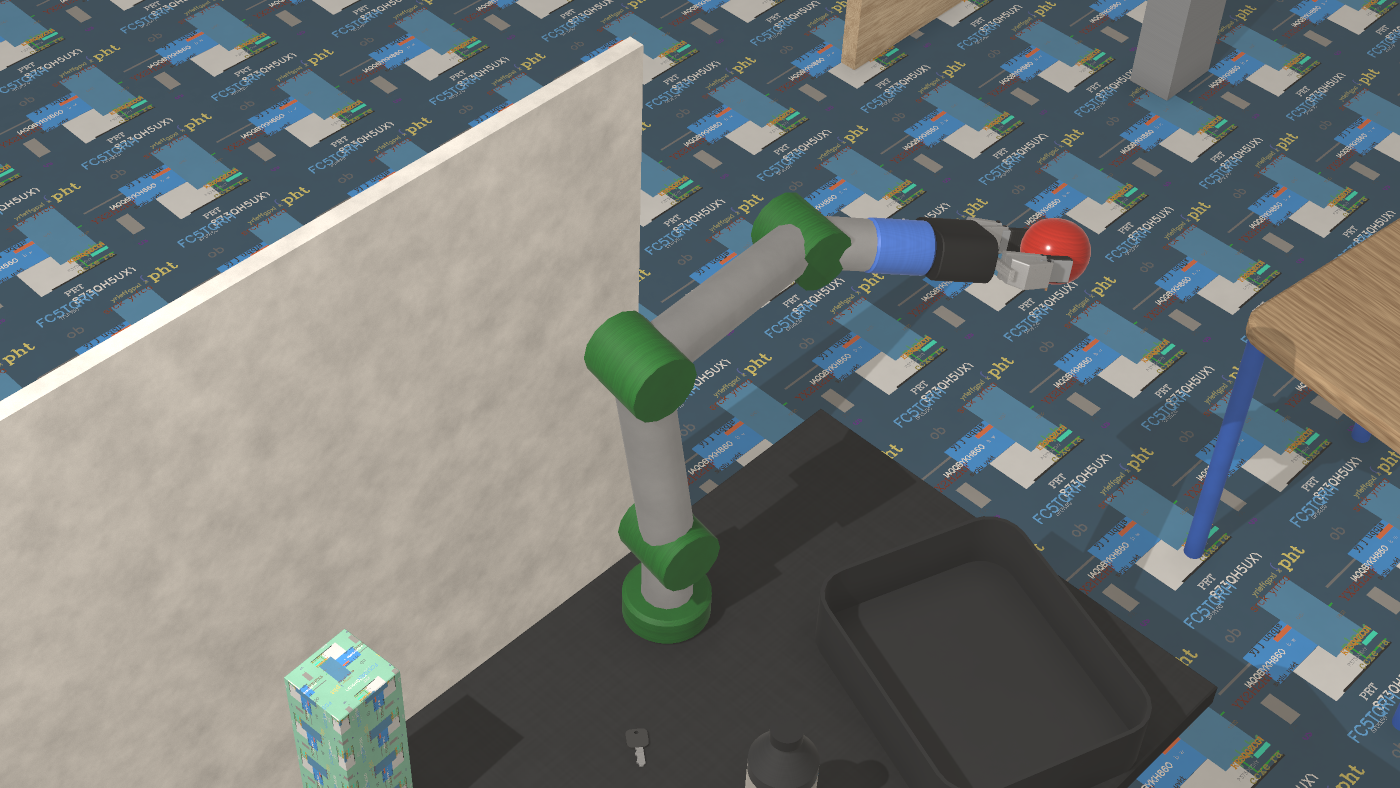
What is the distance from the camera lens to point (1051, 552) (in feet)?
10.194

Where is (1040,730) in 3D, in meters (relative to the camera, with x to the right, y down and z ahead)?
(0.326, 0.322, 2.057)

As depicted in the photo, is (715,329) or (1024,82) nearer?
(715,329)

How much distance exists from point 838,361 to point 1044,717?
135.1cm

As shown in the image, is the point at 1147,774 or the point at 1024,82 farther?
the point at 1024,82

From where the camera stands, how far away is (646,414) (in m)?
1.848

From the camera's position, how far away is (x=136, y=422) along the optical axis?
1987 mm

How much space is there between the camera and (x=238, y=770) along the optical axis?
2.429 meters

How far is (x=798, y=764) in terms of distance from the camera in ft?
6.170

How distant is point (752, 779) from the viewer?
190.0 cm

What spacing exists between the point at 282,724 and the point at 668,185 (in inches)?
57.69

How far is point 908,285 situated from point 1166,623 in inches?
29.71

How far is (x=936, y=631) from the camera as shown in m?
2.136

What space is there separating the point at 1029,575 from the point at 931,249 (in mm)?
342

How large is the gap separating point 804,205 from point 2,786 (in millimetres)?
979

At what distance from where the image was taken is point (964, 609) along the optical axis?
7.076 ft

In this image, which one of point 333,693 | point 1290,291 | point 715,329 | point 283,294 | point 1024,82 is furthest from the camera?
point 1024,82

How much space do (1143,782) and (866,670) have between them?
95.8 centimetres

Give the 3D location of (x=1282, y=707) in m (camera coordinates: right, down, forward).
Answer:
(0.795, 0.428, 2.929)

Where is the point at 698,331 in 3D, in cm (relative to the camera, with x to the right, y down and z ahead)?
(-0.1, -5.5, 189.7)

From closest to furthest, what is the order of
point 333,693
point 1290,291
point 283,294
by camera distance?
point 333,693, point 283,294, point 1290,291

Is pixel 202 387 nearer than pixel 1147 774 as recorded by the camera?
Yes

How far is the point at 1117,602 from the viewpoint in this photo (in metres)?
3.047
